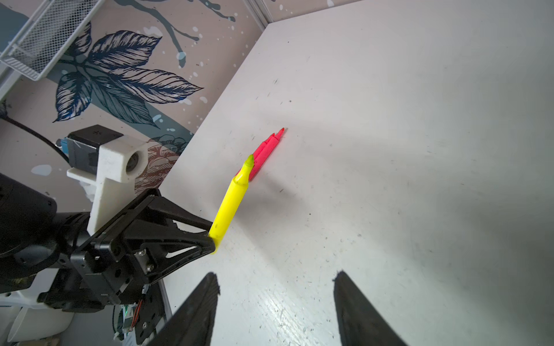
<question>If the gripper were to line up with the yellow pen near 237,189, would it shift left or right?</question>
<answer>Left.</answer>
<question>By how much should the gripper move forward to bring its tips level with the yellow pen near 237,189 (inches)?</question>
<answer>Around 3.4 inches.</answer>
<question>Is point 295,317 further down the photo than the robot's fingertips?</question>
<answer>Yes.</answer>
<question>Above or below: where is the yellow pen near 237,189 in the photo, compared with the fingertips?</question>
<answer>Above.</answer>
